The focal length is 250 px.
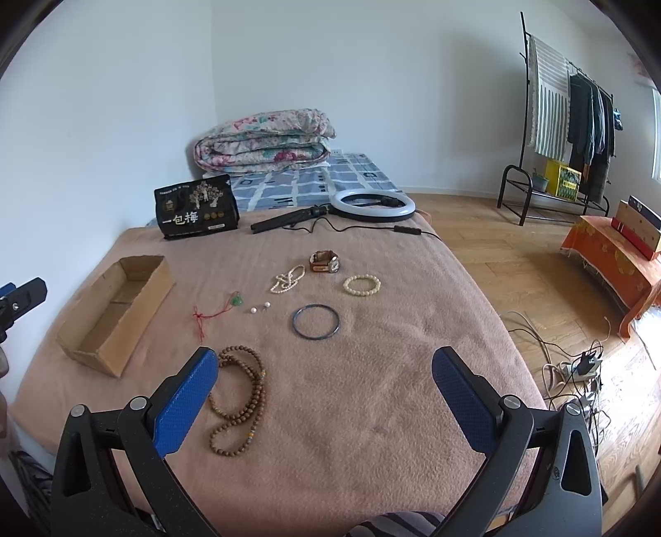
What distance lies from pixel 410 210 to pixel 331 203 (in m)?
0.226

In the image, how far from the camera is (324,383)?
0.957 feet

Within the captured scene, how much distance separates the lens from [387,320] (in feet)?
1.221

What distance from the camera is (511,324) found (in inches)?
28.54

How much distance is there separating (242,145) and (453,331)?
125.8 cm

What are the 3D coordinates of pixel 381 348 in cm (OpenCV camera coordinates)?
(7.6, 9.9, 32.8)

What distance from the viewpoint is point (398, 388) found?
0.281 meters

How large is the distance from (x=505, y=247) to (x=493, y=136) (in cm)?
107.7

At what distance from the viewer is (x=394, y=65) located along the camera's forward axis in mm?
1239

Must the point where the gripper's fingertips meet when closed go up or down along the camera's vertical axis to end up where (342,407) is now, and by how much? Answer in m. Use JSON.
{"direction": "down", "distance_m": 0.116}

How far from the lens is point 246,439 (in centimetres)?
23.0

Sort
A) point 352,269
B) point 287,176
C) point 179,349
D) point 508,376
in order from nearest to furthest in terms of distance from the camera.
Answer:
1. point 508,376
2. point 179,349
3. point 352,269
4. point 287,176

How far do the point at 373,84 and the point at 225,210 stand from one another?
1.437m

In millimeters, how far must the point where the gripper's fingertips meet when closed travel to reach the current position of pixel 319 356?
210

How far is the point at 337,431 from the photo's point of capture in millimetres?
241

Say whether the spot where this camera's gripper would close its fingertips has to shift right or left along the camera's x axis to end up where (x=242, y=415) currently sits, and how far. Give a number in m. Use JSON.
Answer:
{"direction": "left", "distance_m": 0.098}

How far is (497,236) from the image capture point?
1245mm

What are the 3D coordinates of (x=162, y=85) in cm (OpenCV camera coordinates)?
(-76.1, -88.6, 75.5)

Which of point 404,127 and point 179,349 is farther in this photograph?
point 404,127

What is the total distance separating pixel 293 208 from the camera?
0.738m

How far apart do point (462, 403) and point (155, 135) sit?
1.263 m

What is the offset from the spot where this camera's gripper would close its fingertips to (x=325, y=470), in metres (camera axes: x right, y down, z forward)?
(-0.001, 0.163, 0.074)

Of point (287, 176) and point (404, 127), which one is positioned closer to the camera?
point (287, 176)

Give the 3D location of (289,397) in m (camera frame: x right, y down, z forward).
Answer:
(-0.042, 0.147, 0.277)

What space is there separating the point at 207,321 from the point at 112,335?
0.163m

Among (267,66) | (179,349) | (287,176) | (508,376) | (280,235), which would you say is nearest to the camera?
(508,376)

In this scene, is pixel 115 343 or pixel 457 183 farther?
pixel 457 183
